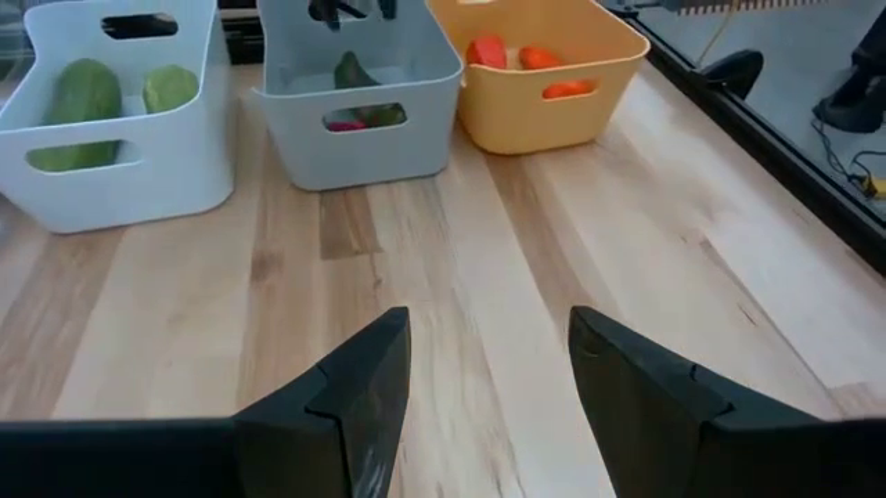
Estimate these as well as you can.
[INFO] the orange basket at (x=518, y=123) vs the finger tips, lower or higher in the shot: higher
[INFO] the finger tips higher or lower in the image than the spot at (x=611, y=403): higher
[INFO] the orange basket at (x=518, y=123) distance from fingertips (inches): 10.2
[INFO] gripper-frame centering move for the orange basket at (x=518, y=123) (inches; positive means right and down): [1.6, -1.1]
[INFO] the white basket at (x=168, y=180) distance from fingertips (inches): 10.6
